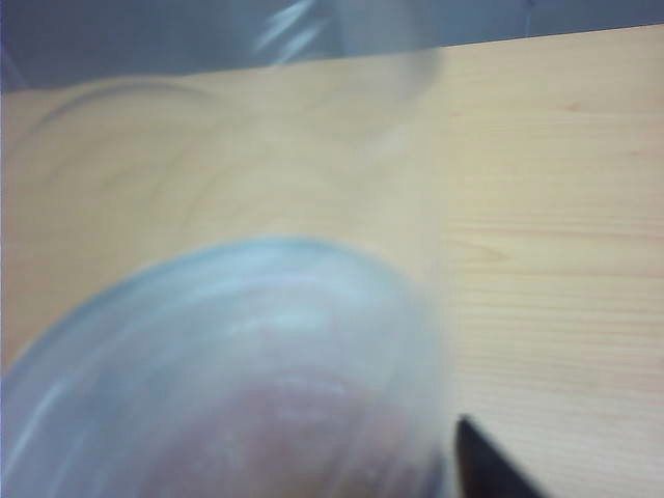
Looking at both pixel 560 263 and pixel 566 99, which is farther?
pixel 566 99

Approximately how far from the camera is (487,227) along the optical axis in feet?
0.918

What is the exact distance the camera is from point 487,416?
0.189 metres

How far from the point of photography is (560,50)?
1.532ft

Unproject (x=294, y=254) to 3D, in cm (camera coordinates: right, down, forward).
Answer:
(-2.7, 0.4, 29.1)

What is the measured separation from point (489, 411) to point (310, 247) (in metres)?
0.147

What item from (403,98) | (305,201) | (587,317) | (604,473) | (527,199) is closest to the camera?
(604,473)

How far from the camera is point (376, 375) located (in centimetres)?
21.2

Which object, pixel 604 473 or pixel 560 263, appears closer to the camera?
pixel 604 473

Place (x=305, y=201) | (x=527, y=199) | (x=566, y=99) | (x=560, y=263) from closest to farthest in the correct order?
(x=560, y=263) → (x=527, y=199) → (x=305, y=201) → (x=566, y=99)

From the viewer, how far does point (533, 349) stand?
209 mm

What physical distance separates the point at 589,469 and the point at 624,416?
27 millimetres

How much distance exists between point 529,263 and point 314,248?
124mm

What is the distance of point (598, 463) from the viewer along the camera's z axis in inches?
6.59

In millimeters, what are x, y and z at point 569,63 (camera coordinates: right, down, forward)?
(214, -170, 439)

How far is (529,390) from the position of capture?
0.637ft

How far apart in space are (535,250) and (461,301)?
0.055m

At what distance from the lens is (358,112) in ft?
1.459

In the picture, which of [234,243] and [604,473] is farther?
[234,243]

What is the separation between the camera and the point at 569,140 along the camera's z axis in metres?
0.336

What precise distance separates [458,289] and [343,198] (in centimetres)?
12.0

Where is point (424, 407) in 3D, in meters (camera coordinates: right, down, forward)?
(0.036, 0.067, 0.198)

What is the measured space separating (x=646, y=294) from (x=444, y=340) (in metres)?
0.096
